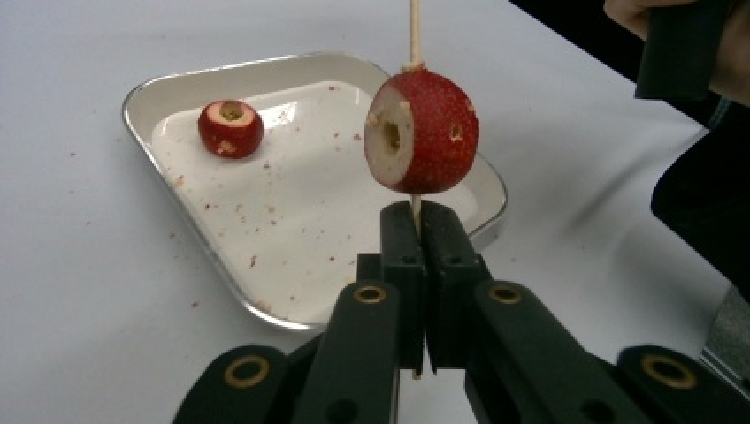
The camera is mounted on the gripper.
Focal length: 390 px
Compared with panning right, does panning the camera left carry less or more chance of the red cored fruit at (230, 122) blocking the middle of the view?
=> more
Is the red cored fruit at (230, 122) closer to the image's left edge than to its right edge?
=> yes
